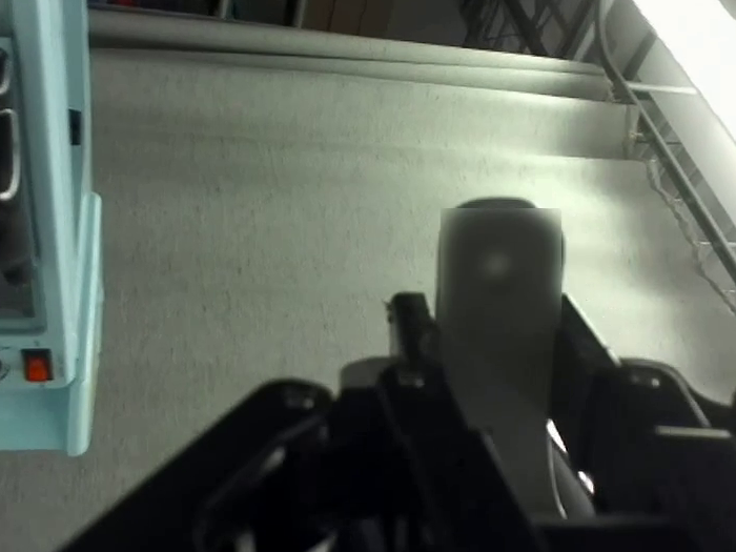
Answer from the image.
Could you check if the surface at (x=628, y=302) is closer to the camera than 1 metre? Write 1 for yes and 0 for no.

0

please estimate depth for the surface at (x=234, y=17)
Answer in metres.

about 3.43 metres

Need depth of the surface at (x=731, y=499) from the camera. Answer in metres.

about 0.09 metres

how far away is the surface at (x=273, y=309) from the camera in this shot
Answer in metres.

about 1.63 metres

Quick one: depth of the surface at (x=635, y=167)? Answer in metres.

about 2.26 metres

